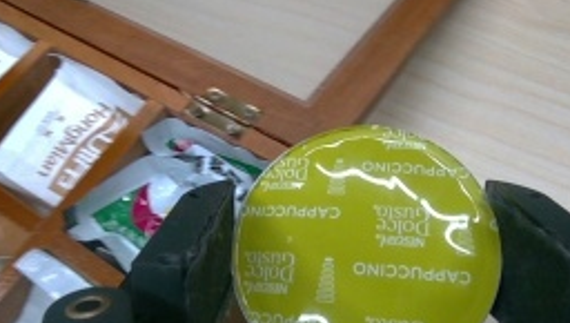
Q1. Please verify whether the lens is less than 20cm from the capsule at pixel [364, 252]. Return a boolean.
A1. True

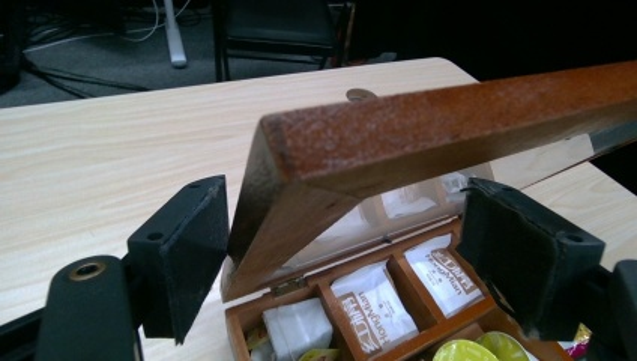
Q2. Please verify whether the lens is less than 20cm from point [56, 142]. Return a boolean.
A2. False

